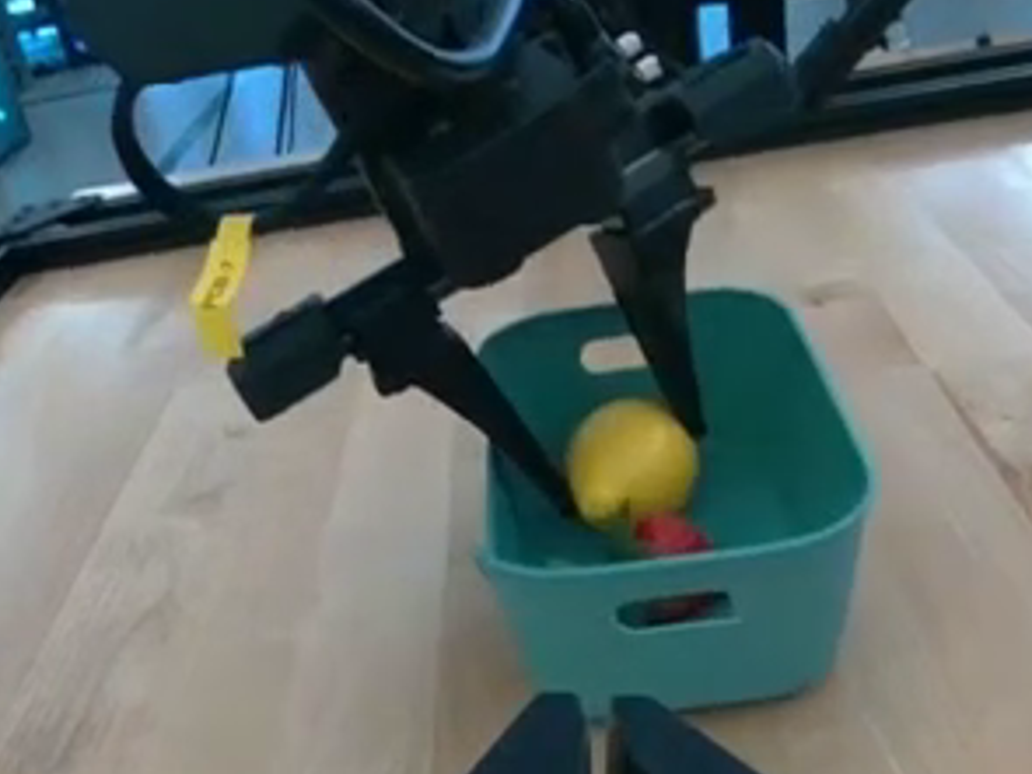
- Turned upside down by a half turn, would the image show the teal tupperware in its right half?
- No.
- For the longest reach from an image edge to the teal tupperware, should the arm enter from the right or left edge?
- Left.
